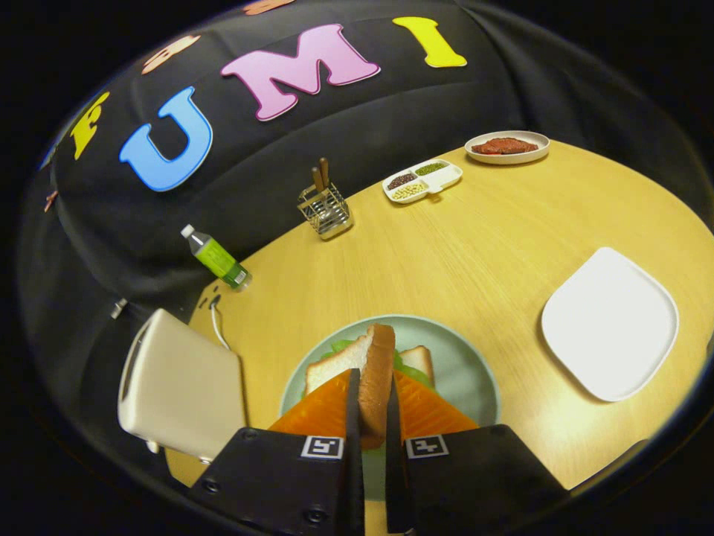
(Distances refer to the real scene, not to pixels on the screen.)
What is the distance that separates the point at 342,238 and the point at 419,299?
0.230 meters

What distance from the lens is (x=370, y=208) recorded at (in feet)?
1.572

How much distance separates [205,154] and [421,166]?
553 mm

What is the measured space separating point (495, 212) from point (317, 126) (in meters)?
0.475

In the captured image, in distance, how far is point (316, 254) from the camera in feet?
1.491

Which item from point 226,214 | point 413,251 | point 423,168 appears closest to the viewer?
point 413,251

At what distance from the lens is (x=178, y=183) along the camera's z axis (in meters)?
0.520

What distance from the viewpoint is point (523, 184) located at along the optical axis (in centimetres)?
29.9

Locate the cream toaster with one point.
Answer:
[178, 387]

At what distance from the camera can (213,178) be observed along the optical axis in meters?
0.539

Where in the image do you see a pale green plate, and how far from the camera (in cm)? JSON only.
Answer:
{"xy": [465, 365], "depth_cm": 17.4}

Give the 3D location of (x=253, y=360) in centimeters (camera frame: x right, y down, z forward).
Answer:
(-16.0, 15.8, 32.2)

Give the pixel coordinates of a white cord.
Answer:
(216, 328)

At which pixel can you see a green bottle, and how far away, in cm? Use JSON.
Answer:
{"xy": [217, 257], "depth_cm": 49.0}

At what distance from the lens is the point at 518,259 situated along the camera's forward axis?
8.95 inches

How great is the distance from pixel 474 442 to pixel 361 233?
395 mm

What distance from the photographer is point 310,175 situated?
0.584 m

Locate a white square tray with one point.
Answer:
(610,324)

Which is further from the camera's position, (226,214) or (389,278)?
(226,214)

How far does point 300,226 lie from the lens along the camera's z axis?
62.7 centimetres

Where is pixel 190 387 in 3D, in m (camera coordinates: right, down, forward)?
(-0.183, 0.143, 0.186)

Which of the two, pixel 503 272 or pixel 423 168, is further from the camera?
pixel 423 168
